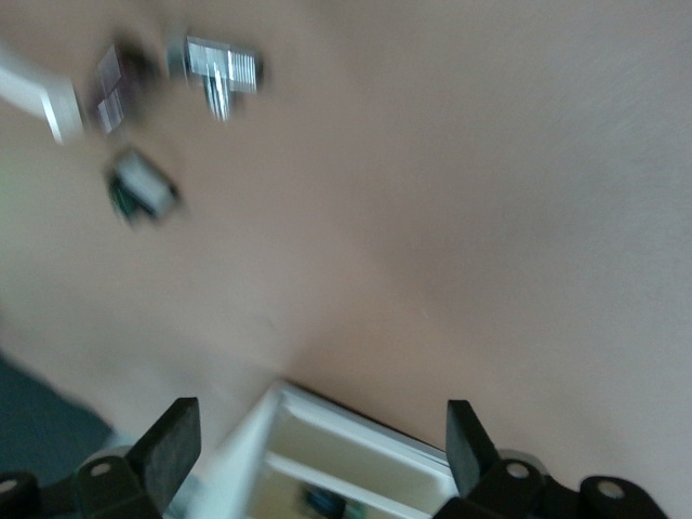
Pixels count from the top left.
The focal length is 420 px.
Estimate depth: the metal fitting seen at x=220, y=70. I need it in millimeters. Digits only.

263

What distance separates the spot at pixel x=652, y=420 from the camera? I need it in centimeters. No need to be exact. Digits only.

43

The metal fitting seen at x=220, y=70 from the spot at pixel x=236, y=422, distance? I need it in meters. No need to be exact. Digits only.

0.52

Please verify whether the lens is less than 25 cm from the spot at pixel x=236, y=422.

Nope.

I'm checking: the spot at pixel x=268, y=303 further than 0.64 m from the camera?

Nope.

